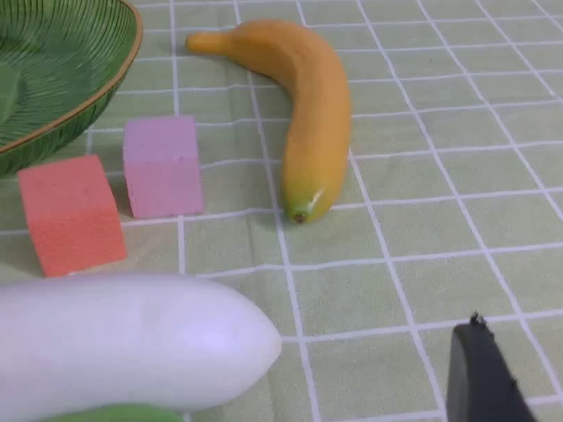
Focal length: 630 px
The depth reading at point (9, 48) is 42.0 cm.
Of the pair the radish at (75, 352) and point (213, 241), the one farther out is point (213, 241).
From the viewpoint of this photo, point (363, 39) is 44.9 cm away.
